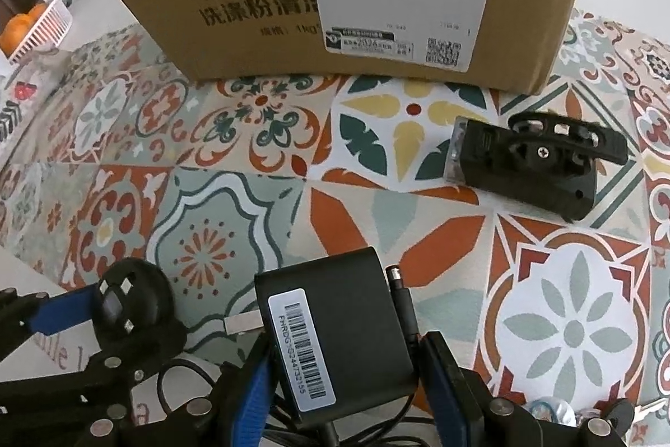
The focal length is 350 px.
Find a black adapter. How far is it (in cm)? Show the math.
Position in the image: (330, 315)
Edges: (314, 261), (358, 411)
Size in the image = √((358 - 314)² + (411 - 261)²) = 156 px
Real size ≈ 4.9 cm
Distance = focal length × real size / size in the image = 350 × 4.9 / 156 = 11.0 cm
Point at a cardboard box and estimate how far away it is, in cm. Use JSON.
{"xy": [211, 24], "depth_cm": 15.1}
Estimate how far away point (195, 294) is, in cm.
16.7
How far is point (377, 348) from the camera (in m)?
0.101
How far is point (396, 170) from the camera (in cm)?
16.4
